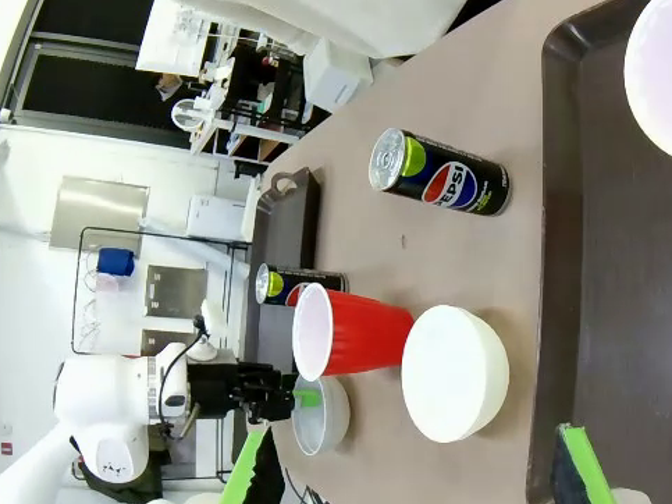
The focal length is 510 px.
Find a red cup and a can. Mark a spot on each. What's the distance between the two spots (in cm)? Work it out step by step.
Red cup: at (348, 333), depth ≈ 46.8 cm
Can: at (412, 166), depth ≈ 36.6 cm
Gap in the image plane ≈ 14.4 cm
Depth gap = 46.8 - 36.6 = 10.2 cm
Distance = √(gap in the image plane² + depth gap²) = √(14.4² + 10.2²) = 17.6 cm
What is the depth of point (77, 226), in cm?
399.4
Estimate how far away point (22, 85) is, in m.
3.676
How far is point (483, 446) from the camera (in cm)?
42.7
